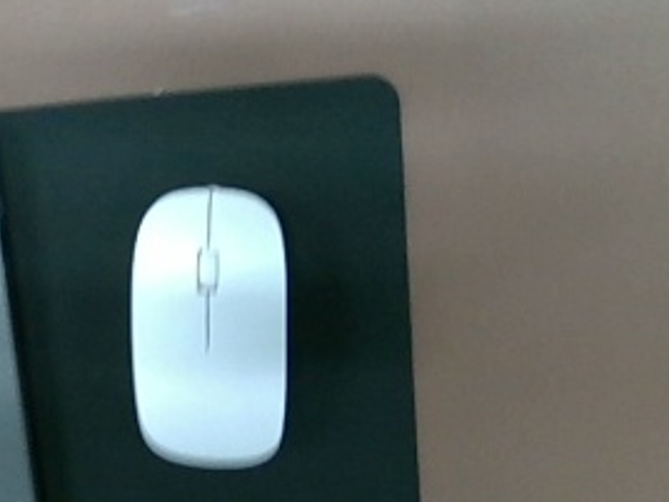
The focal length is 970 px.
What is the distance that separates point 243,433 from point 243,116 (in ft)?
0.401

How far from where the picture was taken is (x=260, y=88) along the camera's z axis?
0.348 metres

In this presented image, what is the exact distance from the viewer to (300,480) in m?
0.401

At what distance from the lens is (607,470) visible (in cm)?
40.3

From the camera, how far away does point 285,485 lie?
0.402m

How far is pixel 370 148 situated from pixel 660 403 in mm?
151

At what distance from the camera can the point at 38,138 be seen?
0.351 m

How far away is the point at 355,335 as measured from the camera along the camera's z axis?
381 millimetres

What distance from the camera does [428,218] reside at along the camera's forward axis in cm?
36.8

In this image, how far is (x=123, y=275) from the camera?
0.370 m

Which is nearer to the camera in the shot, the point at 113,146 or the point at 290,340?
the point at 113,146

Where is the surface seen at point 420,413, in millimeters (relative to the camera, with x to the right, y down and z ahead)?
(33, 64, 394)

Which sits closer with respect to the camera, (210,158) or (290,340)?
(210,158)

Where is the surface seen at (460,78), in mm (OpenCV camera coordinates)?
(43, -61, 351)

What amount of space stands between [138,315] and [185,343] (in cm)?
2.1

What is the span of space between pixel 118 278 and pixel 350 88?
0.114 m

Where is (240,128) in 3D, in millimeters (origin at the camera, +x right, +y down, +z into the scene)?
(-35, -45, 353)

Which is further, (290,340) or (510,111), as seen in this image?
(290,340)

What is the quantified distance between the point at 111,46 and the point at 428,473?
21.1cm

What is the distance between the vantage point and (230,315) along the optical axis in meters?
0.361

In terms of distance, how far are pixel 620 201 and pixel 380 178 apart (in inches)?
3.39
